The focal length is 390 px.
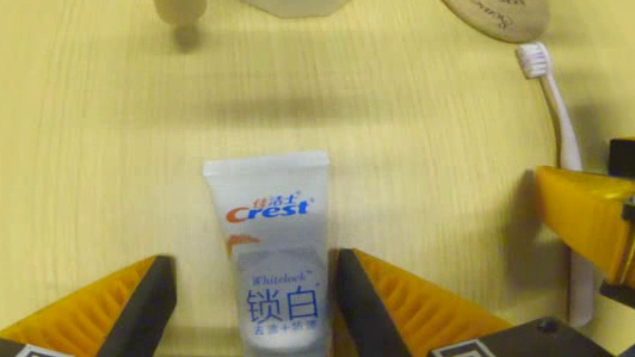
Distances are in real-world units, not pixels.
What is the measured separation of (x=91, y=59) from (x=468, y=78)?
180 millimetres

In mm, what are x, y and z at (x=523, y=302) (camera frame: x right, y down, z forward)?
(102, 73, 159)

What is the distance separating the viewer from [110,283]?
4.51 inches

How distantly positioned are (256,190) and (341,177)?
3.6 cm

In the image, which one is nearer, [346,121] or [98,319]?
[98,319]

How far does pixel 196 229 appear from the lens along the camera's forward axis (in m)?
0.141

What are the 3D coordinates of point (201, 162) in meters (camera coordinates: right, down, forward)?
(-0.045, -0.006, 0.145)

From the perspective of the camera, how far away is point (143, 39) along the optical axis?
0.148 meters

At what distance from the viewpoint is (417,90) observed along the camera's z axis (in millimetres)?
166

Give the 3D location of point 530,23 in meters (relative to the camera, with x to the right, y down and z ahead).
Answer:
(0.131, -0.093, 0.183)

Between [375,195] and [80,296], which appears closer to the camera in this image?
[80,296]

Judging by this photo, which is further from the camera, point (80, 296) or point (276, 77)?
point (276, 77)

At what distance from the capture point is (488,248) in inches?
6.29

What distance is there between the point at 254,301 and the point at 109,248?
0.062 metres

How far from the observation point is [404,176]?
15.8 cm

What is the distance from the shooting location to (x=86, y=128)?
0.138 meters

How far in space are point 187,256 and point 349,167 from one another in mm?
75

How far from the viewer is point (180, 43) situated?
15.0 centimetres

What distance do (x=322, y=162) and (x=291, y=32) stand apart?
2.76 inches

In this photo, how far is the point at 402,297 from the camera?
0.120m

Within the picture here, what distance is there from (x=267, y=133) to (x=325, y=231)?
0.164 ft
